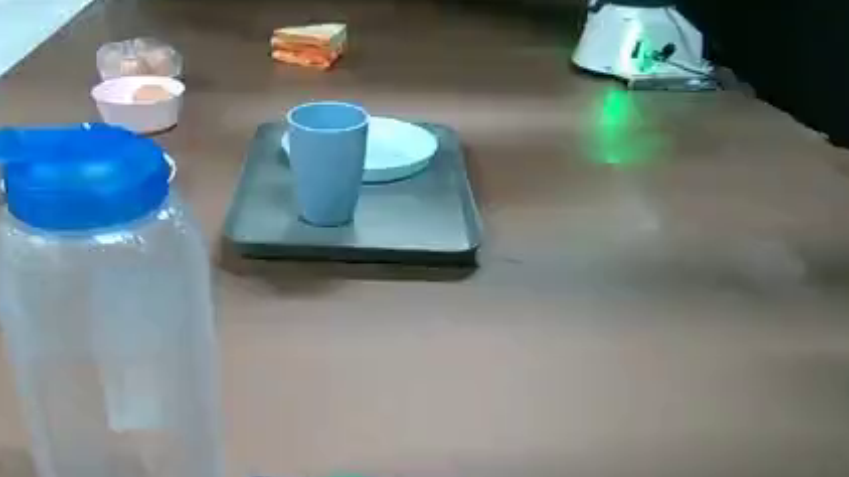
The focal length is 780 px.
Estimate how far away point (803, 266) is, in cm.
74.7
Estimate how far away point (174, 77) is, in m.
1.115
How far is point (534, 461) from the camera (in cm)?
51.8
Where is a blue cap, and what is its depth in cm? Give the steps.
Pixel: (73, 178)
Endpoints: (4, 181), (170, 172)
Size in pixels = sqrt((170 - 4)^2 + (181 - 172)^2) = 166 px
True size ≈ 6.1 cm
Depth = focal length * true size / size in pixels = 780 * 6.1 / 166 = 28.7 cm
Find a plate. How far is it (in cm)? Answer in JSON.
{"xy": [399, 147], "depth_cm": 89.9}
